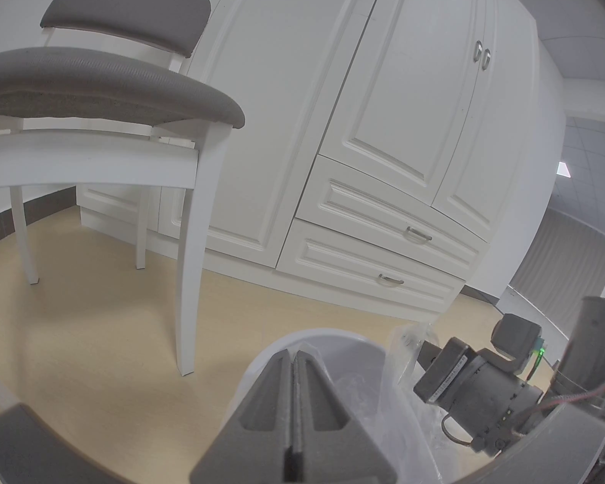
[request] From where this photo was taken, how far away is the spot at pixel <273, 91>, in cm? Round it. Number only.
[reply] 43
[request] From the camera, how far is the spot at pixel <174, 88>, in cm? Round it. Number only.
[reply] 10
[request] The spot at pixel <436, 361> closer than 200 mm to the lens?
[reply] yep
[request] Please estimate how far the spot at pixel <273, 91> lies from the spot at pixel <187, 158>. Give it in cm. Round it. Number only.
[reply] 40
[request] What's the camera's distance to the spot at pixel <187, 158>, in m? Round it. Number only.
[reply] 0.16
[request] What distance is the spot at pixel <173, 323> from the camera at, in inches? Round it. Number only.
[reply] 15
